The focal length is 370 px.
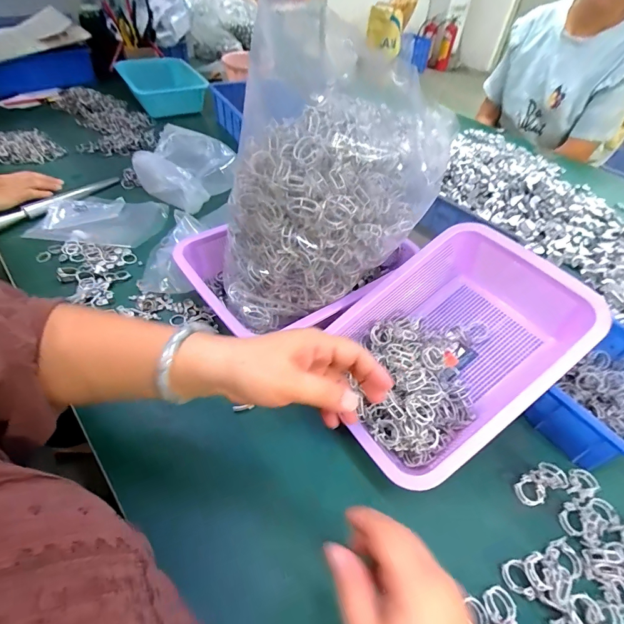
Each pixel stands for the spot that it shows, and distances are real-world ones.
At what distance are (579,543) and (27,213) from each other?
2.761 ft

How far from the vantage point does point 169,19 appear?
103.0cm

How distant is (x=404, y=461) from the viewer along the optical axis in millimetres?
363

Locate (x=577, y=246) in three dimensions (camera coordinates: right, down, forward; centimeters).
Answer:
(49.1, -12.1, 68.7)

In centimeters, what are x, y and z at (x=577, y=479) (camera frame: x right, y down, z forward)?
(28.0, 17.7, 39.1)

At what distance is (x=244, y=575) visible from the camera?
353 mm

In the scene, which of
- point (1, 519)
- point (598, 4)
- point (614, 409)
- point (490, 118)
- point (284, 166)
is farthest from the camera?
point (490, 118)

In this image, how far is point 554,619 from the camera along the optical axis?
30.9 centimetres

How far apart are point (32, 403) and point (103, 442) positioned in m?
0.123

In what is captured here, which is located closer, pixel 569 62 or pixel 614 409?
pixel 614 409

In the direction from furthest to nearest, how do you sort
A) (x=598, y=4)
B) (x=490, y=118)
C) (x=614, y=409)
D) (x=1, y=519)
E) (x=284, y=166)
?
(x=490, y=118), (x=598, y=4), (x=614, y=409), (x=284, y=166), (x=1, y=519)

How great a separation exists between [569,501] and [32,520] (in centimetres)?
45.7

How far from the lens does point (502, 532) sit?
1.188ft

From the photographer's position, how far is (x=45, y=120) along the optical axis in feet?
2.732

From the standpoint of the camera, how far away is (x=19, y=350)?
0.270 m

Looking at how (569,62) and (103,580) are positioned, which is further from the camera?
(569,62)

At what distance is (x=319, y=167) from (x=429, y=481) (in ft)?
0.980

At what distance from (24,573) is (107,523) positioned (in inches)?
2.41

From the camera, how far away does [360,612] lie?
0.693 feet

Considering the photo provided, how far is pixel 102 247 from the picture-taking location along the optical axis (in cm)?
57.1

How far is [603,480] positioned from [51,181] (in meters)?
0.923

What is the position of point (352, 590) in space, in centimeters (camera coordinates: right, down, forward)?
(2.4, 16.6, 22.1)

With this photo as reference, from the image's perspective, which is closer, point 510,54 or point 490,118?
point 510,54
